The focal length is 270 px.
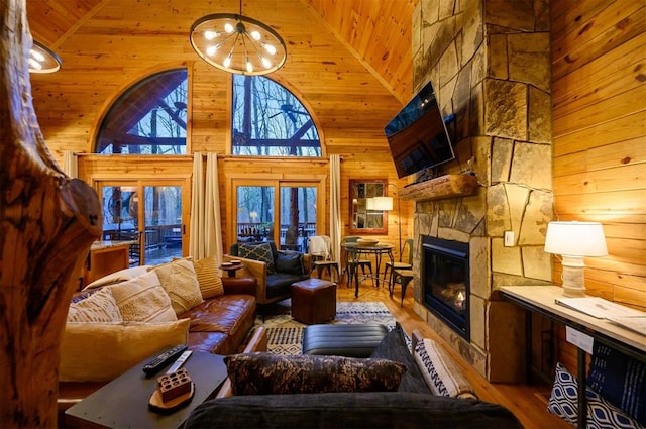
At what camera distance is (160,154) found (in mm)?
5148

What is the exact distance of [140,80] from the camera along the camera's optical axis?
5227 millimetres

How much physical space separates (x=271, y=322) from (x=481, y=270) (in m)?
2.34

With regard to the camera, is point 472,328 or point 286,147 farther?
point 286,147

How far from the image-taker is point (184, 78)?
5312mm

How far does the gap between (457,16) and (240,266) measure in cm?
347

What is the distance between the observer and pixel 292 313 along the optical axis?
3.28 m

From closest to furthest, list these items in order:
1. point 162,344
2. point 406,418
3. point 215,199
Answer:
point 406,418 < point 162,344 < point 215,199

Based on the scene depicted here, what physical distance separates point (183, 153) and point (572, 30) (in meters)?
5.57

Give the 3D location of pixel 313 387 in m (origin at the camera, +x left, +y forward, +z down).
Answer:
(0.03, 0.91, 0.58)

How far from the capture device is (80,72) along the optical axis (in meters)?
5.06

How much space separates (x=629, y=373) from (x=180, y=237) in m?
5.85

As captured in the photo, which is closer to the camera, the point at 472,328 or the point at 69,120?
the point at 472,328

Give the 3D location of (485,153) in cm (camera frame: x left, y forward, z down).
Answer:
(-132, 220, -49)

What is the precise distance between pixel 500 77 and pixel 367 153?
128 inches

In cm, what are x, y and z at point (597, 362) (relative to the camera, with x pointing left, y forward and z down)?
(-153, 150, 83)

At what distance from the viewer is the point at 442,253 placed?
2852 millimetres

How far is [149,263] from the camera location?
5.24 m

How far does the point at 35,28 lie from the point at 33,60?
10.3 ft

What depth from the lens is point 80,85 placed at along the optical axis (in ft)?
16.6

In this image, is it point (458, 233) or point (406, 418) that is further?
point (458, 233)

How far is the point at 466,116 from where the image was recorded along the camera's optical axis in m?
2.45

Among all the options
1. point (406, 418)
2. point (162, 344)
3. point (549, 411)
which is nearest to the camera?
point (406, 418)
